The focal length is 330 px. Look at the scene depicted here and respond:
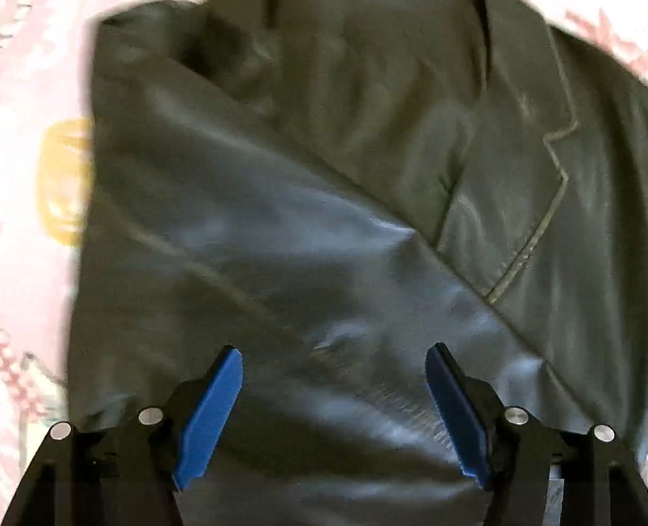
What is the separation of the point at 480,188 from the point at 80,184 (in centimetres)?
28.4

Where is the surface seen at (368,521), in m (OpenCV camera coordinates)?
(0.030, 0.182, 0.182)

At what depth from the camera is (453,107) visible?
191 millimetres

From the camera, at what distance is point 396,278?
0.191 meters

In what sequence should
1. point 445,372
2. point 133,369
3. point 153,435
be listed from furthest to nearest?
point 133,369 > point 445,372 > point 153,435

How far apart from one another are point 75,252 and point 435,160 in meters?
0.255

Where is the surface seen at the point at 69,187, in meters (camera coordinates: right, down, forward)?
(-0.197, -0.059, 0.198)

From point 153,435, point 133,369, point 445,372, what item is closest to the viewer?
point 153,435

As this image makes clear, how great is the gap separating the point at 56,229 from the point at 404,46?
0.290m

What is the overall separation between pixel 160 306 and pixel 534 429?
7.77 inches

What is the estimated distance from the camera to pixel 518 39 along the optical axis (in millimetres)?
188

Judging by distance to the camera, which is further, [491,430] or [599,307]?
[599,307]

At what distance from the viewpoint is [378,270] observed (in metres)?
0.189

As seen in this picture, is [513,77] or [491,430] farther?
[513,77]

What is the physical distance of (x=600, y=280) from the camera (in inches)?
7.22

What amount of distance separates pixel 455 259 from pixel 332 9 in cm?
20.2

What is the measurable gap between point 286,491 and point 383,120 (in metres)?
0.245

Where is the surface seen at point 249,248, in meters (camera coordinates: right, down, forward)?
(-0.042, -0.008, 0.185)

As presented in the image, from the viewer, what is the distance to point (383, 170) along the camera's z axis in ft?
0.620

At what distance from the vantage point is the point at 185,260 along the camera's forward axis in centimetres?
18.6

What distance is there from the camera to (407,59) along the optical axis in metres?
0.192

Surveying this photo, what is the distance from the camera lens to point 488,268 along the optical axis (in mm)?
191

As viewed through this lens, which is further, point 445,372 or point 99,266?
point 99,266
